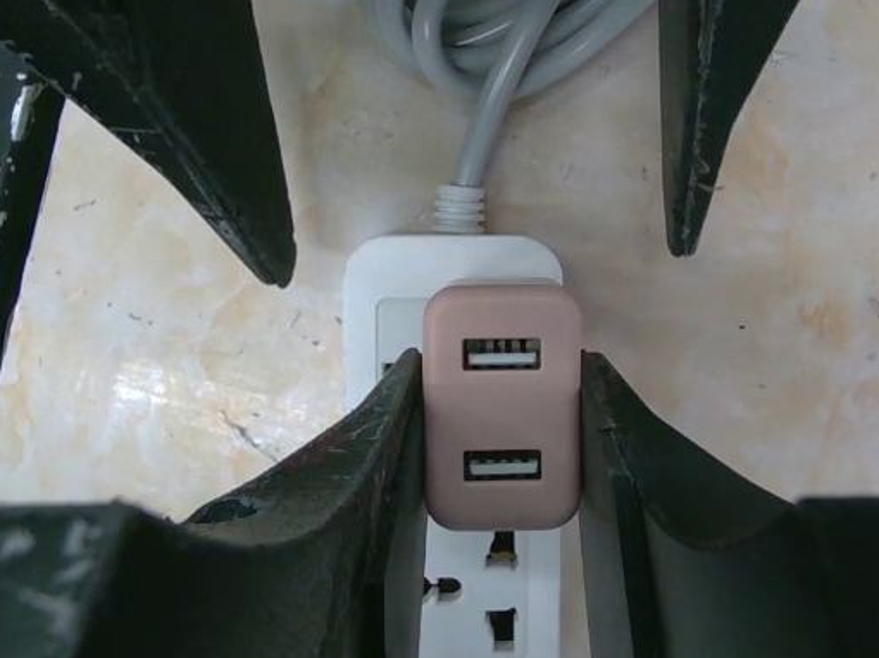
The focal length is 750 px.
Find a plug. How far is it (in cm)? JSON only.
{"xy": [504, 328], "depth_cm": 11.9}
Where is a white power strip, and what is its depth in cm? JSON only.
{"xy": [402, 267], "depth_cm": 16.1}
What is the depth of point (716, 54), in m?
0.115
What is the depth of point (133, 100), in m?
0.121
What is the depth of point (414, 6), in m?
0.187
